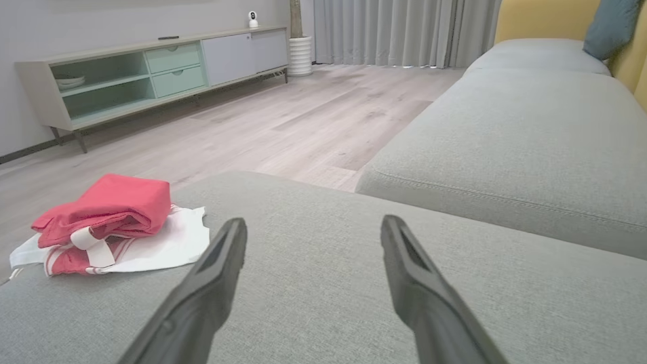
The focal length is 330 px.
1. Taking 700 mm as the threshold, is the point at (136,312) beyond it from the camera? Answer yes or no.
No
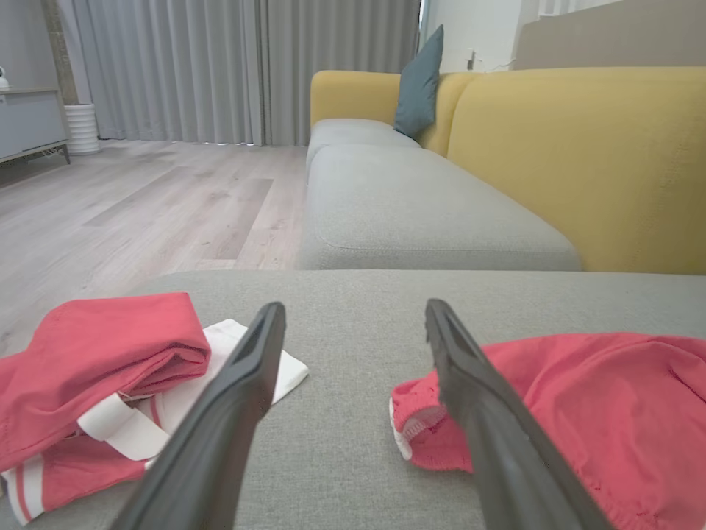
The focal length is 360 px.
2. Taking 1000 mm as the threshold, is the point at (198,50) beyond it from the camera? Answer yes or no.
Yes
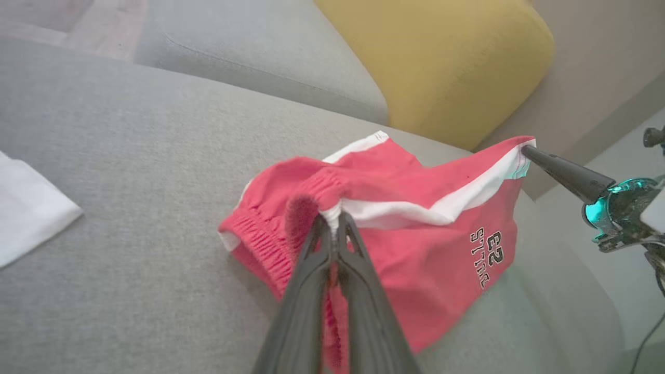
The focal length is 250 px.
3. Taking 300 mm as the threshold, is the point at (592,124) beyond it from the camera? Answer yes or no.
Yes
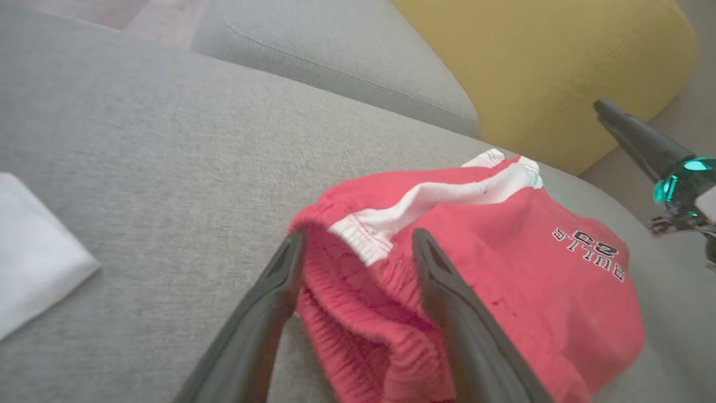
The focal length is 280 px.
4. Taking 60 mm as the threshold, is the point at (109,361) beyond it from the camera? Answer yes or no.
Yes
